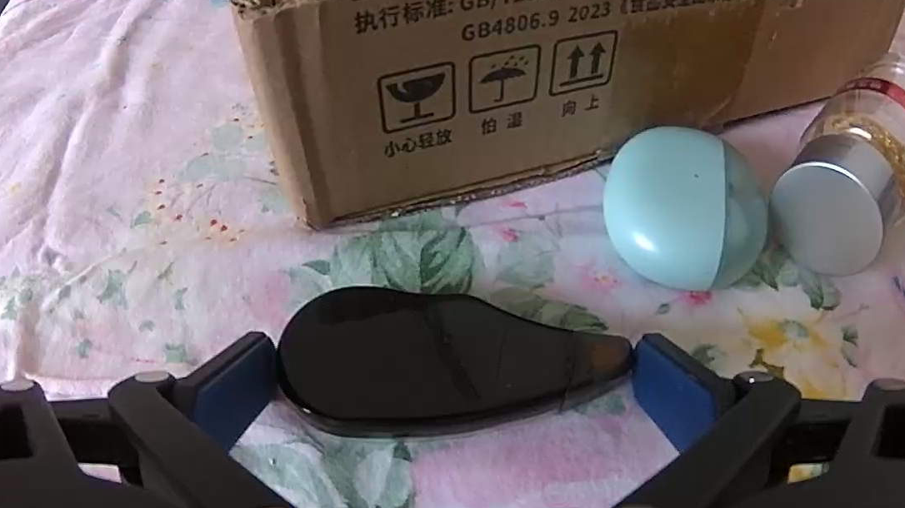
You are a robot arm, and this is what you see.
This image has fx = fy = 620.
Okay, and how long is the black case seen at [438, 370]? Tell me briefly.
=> Maybe 9cm.
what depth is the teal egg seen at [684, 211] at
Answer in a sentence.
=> I'd estimate 17cm.
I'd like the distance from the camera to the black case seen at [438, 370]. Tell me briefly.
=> Looks like 14cm.
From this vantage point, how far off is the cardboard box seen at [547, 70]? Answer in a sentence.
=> Its depth is about 17cm.
